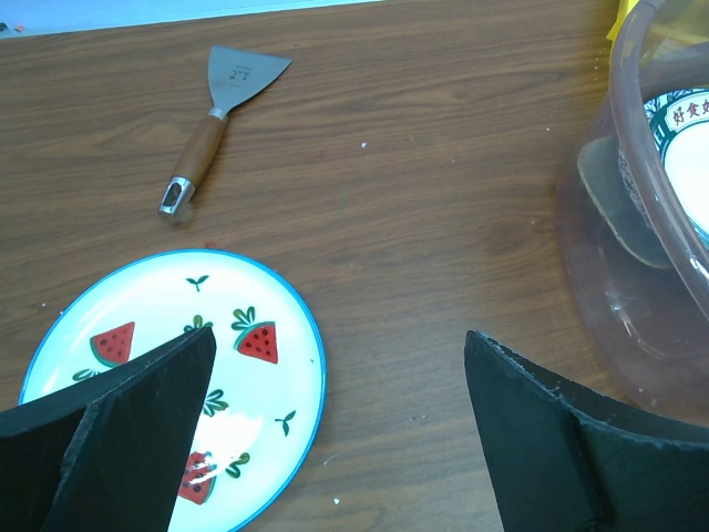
Operator: Which vertical edge of the picture, right or left, is nearest to the wooden handle at (197, 154)? Return JSON.
Robot: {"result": "left"}
Operator: Suppose the photo fades out column by column, beginning on the right. Is the wooden handle at (197, 154) gone before the middle of the picture? Return JSON.
Robot: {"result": "no"}
